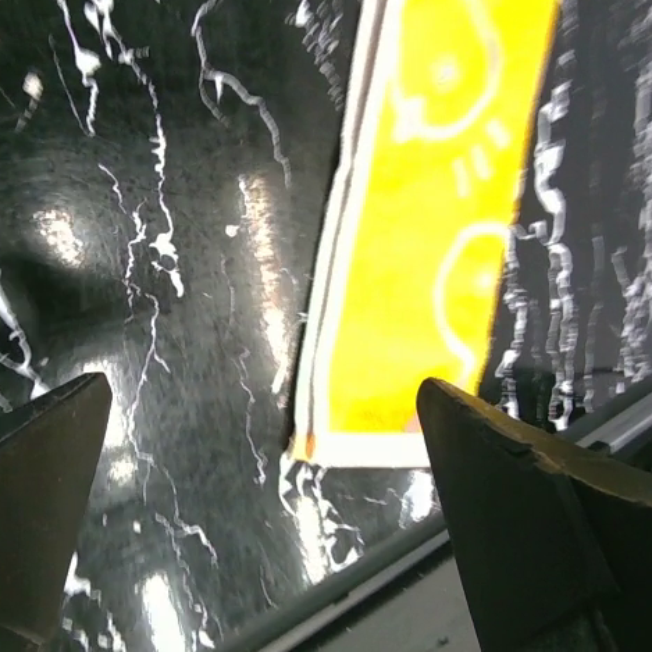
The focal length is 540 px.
Prompt: How far is the yellow towel at pixel (449, 64) displaced sideways from the gripper fingers? Answer in a sentence.
Response: With respect to the gripper tips, the lateral displacement of the yellow towel at pixel (449, 64) is 9.0 cm to the right.

Prompt: how far do I still have to push forward to be even with the yellow towel at pixel (449, 64)
Answer in a sentence.
Response: The approach-axis offset between the TCP and the yellow towel at pixel (449, 64) is 19.2 cm.

